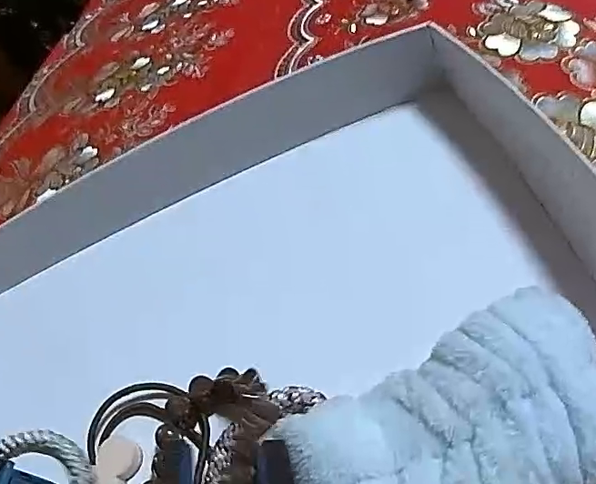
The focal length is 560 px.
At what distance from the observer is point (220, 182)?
25.9 cm

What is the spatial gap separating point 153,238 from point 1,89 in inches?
29.68

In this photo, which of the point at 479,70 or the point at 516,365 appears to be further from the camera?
the point at 479,70

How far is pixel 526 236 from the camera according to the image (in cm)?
18.2

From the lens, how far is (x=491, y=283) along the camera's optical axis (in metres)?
0.176

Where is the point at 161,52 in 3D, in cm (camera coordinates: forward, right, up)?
(39.9, -9.8, 14.5)

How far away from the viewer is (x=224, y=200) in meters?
0.250

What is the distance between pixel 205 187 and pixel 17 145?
23.3 cm

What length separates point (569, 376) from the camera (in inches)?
4.21

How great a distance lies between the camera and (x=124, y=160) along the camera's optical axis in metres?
0.246

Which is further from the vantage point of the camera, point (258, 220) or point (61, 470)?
point (258, 220)

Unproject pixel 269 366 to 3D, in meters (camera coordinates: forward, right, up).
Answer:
(0.185, -0.009, -0.041)

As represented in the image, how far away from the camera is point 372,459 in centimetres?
11.2

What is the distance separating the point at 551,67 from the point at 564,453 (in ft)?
0.644

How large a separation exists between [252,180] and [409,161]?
0.071 m

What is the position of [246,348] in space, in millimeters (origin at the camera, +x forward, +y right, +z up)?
(193, -18, -37)

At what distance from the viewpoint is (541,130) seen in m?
0.170

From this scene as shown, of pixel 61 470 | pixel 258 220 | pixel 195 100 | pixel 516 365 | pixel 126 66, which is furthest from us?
pixel 126 66

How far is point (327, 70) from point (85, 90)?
0.828 ft

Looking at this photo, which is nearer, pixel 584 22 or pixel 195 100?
pixel 584 22

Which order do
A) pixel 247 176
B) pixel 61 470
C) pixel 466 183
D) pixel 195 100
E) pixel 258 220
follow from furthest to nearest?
1. pixel 195 100
2. pixel 247 176
3. pixel 258 220
4. pixel 466 183
5. pixel 61 470

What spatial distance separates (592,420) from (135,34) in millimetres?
462

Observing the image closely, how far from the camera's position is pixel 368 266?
7.79 inches
